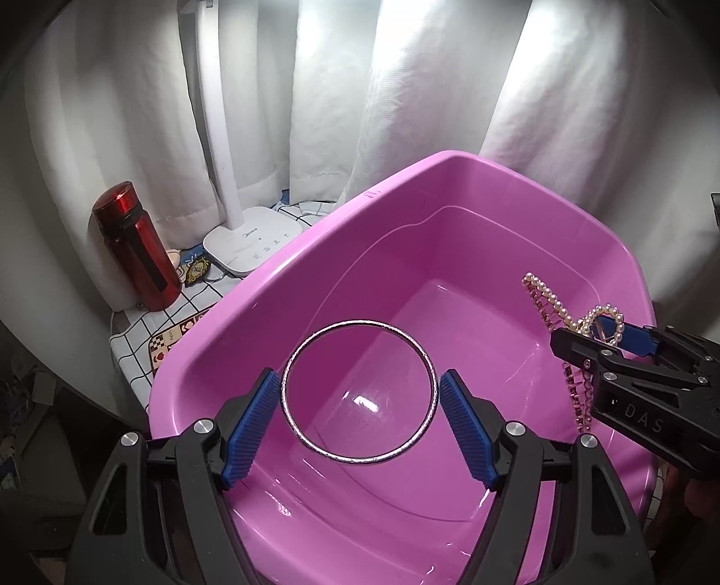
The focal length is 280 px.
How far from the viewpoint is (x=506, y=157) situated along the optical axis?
245 millimetres

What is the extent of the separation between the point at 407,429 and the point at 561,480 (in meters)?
0.219

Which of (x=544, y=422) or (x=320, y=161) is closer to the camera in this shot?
(x=544, y=422)

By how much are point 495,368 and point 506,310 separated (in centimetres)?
8.7

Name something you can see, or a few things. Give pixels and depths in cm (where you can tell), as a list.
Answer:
- checked cloth (149, 333): 30.5 cm
- thin silver bangle (360, 326)
- pink plastic tub (279, 288): 13.6 cm
- red bottle (135, 252): 25.3 cm

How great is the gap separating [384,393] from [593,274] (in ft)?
0.918

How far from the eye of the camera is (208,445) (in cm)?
6.4

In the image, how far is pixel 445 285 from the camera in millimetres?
377

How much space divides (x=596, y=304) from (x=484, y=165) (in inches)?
7.96

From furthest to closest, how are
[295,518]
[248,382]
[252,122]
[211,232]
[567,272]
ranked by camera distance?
1. [211,232]
2. [252,122]
3. [567,272]
4. [248,382]
5. [295,518]

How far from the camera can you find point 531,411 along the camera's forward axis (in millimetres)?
256

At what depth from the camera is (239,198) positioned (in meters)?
0.420

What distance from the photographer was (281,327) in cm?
15.1

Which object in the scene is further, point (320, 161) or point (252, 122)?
point (320, 161)

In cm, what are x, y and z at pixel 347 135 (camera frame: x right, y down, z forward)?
(-2.0, -27.1, 39.3)

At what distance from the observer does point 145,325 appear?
1.026ft

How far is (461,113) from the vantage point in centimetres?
26.3

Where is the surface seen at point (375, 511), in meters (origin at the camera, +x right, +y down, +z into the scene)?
(0.015, 0.199, 0.205)
